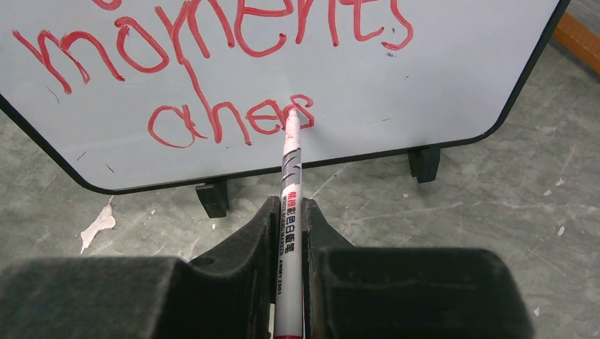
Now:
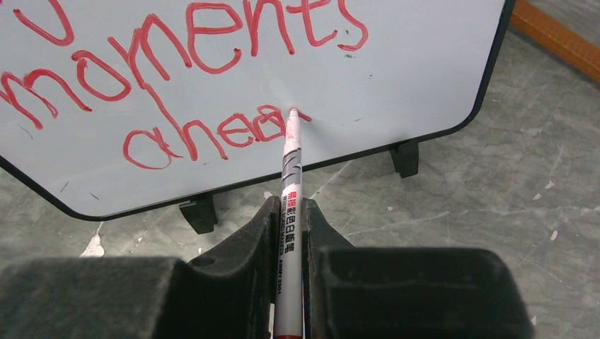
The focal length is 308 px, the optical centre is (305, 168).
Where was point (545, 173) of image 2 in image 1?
[557, 170]
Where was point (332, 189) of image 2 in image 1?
[350, 173]
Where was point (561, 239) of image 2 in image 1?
[567, 234]
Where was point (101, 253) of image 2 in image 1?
[112, 223]
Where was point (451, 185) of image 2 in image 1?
[466, 176]
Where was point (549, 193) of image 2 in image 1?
[559, 190]
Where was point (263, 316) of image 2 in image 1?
on the gripper
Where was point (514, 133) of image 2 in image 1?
[529, 130]
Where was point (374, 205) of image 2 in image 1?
[390, 191]
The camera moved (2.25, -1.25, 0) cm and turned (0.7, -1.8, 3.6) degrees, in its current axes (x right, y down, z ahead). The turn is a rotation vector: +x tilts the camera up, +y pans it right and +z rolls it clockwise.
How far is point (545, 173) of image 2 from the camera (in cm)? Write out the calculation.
Same point in image 1: (557, 170)
Lens distortion: small
Without the rotation = (557, 170) rotated by (-0.7, 1.8, -3.6) degrees = (573, 157)
Disparity in x = 573 - 545 = 28 px
Pixels from centre = 573 - 305 = 268 px
Depth = (focal length × move right - pixels from centre × move ahead) / disparity = (308 × 2.25 - 268 × 0) / 28 = (693 - 0) / 28 = 693 / 28 = 24.8 cm
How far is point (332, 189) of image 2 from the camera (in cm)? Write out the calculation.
Same point in image 1: (350, 173)
Lens distortion: small
Without the rotation = (350, 173) rotated by (-0.7, 1.8, -3.6) degrees = (360, 174)
Disparity in x = 360 - 332 = 28 px
Pixels from centre = 360 - 305 = 55 px
Depth = (focal length × move right - pixels from centre × move ahead) / disparity = (308 × 2.25 - 55 × 0) / 28 = (693 - 0) / 28 = 693 / 28 = 24.8 cm
